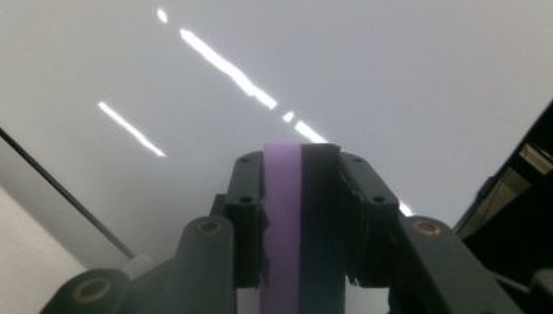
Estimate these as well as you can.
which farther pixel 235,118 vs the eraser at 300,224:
Pixel 235,118
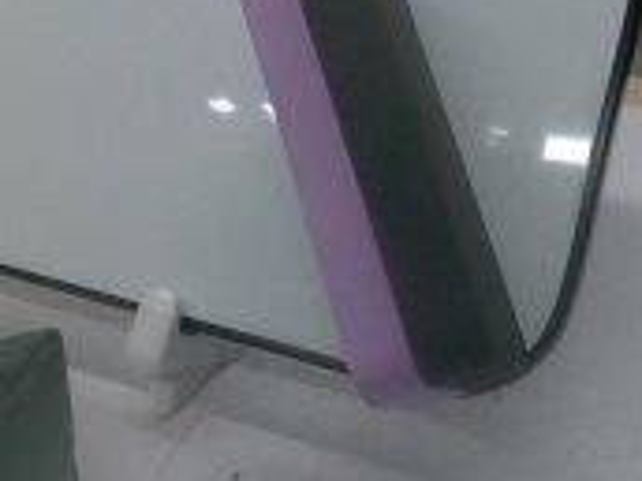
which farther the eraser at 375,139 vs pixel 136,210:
Pixel 136,210
